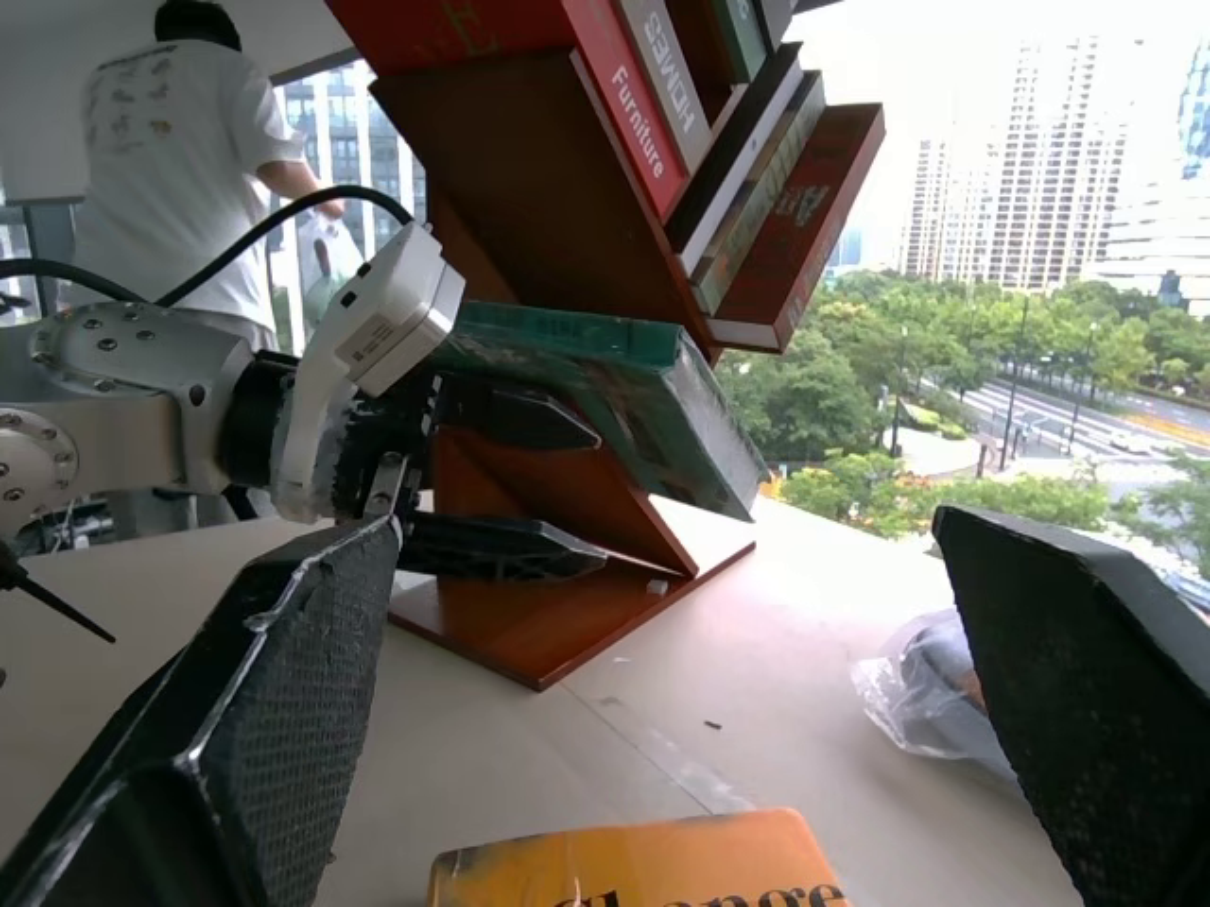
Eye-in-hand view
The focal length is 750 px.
Quick check: width of the book @ (762,307)? [inches] Number only.
=> 1.8
What distance is the book @ (762,307) from the camera at? [inches] Number only.
=> 18.0
